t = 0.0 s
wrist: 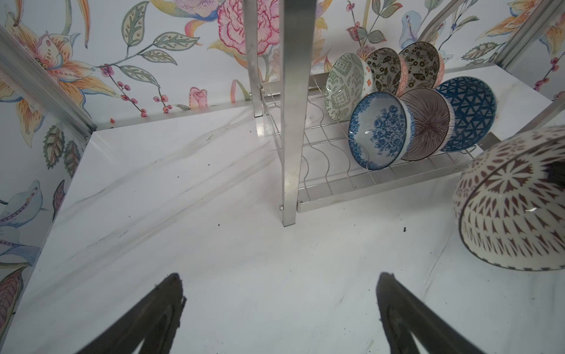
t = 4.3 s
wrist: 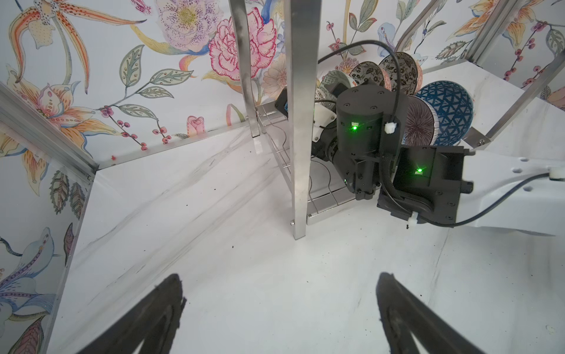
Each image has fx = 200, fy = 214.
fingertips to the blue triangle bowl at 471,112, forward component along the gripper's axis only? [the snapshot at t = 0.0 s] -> 10.1 inches
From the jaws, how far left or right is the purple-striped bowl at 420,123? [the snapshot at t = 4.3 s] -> Right: 10.3 inches
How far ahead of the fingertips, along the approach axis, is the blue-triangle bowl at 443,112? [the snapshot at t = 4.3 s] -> 12.0 inches
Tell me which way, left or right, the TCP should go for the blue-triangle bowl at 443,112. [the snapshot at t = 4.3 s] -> Right
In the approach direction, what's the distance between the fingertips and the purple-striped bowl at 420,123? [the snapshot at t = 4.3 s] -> 11.7 inches
